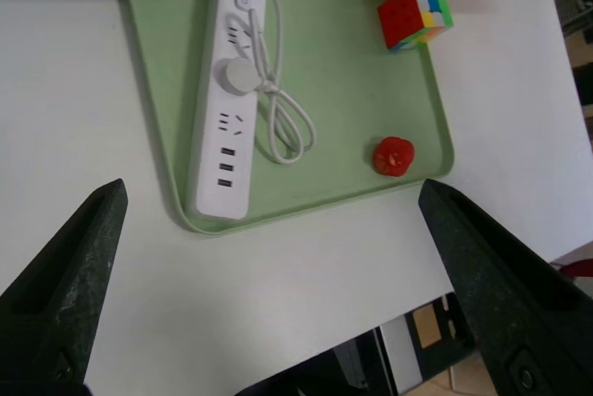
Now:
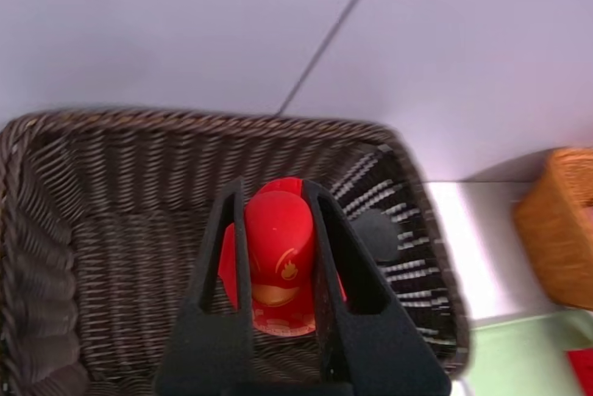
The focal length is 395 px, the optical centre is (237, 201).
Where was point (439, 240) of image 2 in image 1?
out of view
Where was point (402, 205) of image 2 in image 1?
out of view
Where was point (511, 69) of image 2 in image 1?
out of view
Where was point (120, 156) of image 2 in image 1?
out of view
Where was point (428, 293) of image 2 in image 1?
out of view
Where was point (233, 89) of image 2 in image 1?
out of view
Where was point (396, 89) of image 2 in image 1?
out of view
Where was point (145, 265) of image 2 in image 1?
out of view
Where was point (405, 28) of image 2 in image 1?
out of view
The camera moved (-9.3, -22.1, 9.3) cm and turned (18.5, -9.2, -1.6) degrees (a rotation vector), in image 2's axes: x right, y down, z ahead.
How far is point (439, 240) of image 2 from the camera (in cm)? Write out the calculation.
In image 1: out of view, so can't triangulate
Estimated depth ≈ 29.3 cm
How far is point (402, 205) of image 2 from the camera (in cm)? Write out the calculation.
In image 1: out of view, so can't triangulate
Estimated depth ≈ 31.4 cm
